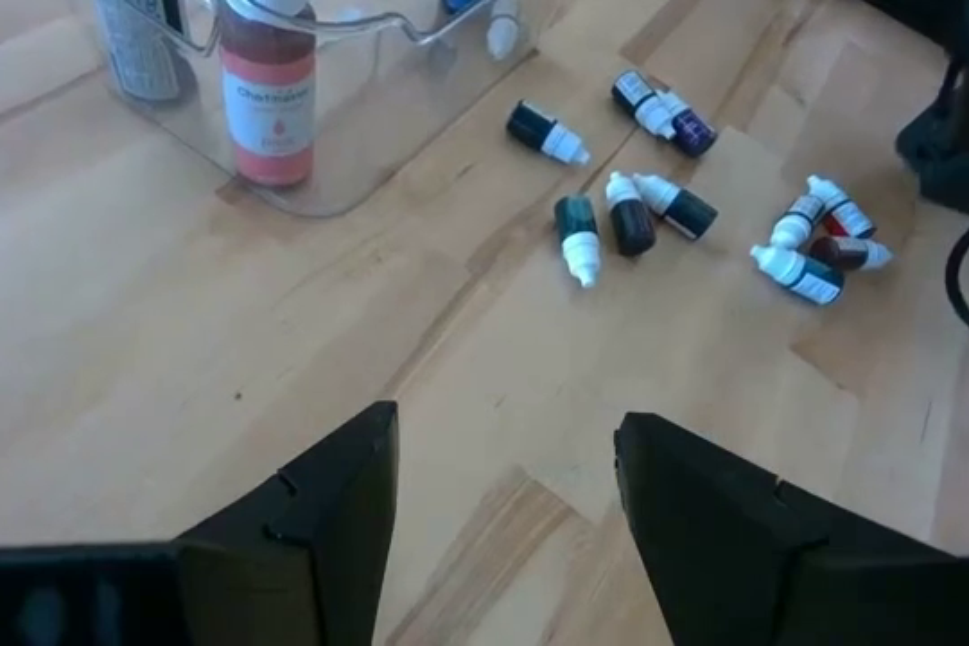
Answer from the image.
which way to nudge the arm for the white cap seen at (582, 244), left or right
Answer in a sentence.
For the white cap seen at (582, 244), it's right.
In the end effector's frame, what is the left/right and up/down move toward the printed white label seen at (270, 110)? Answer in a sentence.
It's 8.6 cm left and 5.8 cm up in the gripper's frame.
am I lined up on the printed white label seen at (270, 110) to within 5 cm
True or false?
false
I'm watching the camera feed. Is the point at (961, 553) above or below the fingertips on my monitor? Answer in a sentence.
In the picture, the point at (961, 553) is below the fingertips.
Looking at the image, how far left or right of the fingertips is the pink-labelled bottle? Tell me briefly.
Just about 8.1 cm left.
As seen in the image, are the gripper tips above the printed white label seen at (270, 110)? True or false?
False.
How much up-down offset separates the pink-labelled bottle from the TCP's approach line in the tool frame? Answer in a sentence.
That's 7.8 cm up, gripper frame.
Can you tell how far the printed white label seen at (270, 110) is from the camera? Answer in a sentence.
That's 22.9 cm.
